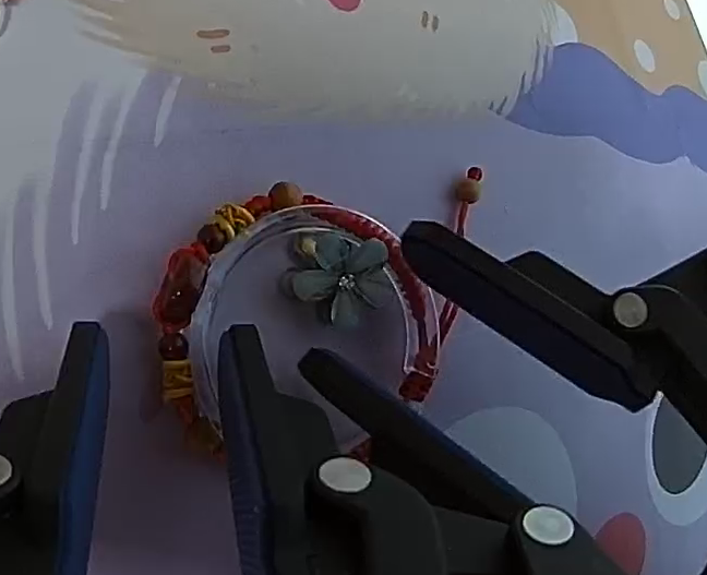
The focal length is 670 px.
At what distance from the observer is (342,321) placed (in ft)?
0.491

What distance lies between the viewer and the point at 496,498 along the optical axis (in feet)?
0.363

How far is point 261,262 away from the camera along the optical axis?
14.3cm

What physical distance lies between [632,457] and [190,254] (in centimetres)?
15.3

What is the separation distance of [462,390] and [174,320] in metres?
0.075

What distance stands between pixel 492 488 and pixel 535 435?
2.80 inches

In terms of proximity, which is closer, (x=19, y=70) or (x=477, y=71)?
(x=19, y=70)

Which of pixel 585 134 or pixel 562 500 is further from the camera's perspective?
pixel 585 134

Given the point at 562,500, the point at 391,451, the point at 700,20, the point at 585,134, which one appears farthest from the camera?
the point at 700,20

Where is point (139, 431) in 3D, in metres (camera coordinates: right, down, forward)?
(-0.041, 0.030, 0.128)

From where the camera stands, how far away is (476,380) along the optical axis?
170 millimetres

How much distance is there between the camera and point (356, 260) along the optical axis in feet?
0.486

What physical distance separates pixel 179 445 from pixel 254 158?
64 millimetres

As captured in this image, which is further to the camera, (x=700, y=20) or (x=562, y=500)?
(x=700, y=20)

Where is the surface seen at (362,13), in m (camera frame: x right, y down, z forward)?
(0.005, -0.071, 0.167)

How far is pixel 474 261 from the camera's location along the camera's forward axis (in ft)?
0.425

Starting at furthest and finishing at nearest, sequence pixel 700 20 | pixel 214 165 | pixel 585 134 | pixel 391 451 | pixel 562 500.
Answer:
pixel 700 20, pixel 585 134, pixel 562 500, pixel 214 165, pixel 391 451

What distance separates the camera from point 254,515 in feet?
0.268

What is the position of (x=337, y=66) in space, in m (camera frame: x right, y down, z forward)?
(-0.003, -0.054, 0.161)

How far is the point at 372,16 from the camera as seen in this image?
16.9 centimetres

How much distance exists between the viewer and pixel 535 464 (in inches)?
6.99

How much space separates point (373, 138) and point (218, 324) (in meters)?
0.061

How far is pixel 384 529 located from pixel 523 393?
0.108 metres
